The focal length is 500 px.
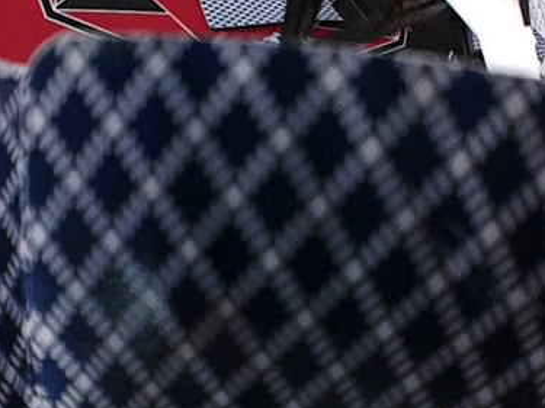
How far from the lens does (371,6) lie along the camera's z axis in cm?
15.8

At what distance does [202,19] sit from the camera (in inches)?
9.61

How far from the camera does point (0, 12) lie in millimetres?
204

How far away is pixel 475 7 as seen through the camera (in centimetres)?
16.4

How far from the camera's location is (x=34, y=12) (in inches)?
8.30

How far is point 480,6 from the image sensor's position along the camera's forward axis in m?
0.165
